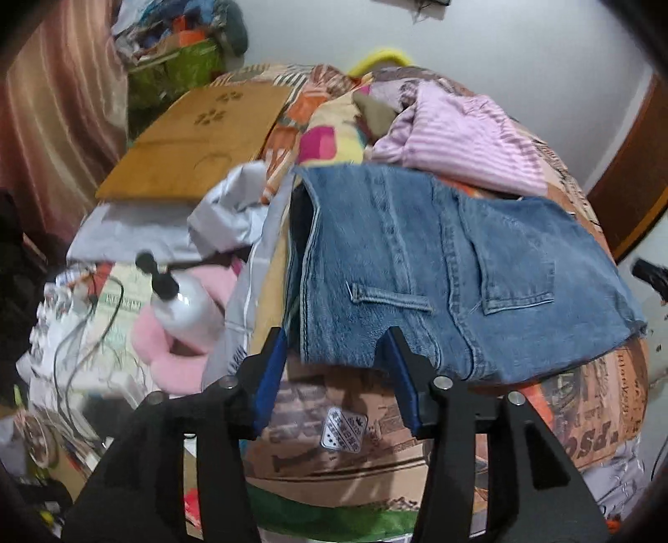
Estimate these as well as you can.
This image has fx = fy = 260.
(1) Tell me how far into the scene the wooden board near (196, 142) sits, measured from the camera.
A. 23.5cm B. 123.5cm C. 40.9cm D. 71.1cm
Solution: C. 40.9cm
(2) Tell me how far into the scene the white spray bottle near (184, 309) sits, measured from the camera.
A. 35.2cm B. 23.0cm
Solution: B. 23.0cm
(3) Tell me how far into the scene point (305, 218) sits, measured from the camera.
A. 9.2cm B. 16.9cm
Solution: B. 16.9cm
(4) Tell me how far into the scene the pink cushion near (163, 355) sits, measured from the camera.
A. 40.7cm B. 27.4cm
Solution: B. 27.4cm
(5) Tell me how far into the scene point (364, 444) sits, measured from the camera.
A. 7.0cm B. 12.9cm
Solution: B. 12.9cm
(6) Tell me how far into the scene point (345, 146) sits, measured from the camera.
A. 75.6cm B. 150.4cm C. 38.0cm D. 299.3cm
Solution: C. 38.0cm
